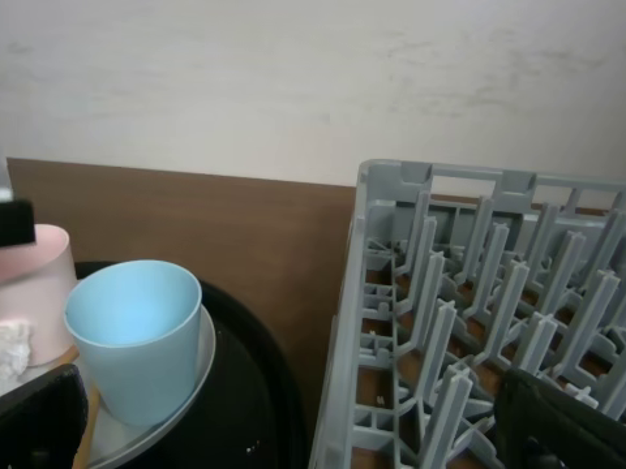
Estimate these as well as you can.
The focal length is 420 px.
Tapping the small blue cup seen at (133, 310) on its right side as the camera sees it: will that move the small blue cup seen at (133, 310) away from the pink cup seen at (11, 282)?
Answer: No.
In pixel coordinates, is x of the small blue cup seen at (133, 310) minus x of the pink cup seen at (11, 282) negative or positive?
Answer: Positive.
